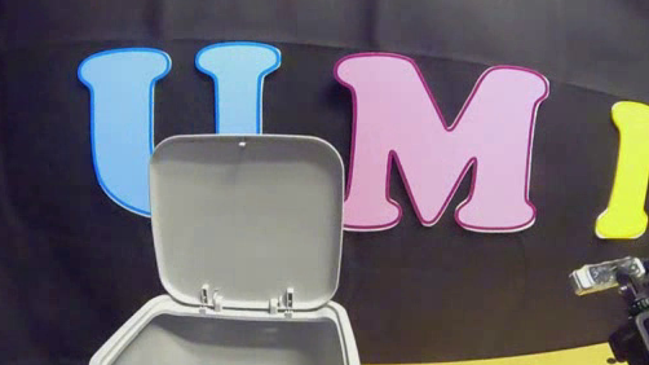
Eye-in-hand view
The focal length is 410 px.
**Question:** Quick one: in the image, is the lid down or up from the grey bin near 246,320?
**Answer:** Up

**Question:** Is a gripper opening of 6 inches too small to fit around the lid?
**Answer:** Yes

